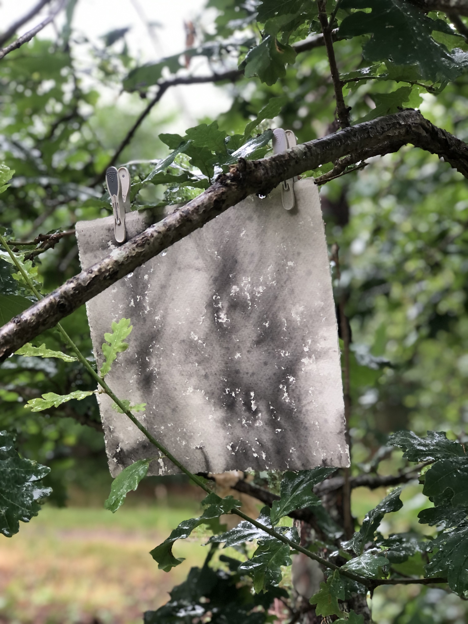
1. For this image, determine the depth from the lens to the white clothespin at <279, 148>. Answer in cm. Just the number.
72.0
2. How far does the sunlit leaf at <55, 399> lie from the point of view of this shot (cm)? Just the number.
70.9
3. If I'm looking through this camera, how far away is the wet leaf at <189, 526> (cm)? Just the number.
70.8
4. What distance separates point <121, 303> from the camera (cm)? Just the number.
78.0
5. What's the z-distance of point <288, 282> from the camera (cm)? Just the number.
71.8
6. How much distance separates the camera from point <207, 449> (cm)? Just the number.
75.3
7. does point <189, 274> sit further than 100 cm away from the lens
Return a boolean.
false
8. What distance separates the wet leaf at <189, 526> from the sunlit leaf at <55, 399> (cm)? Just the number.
15.7
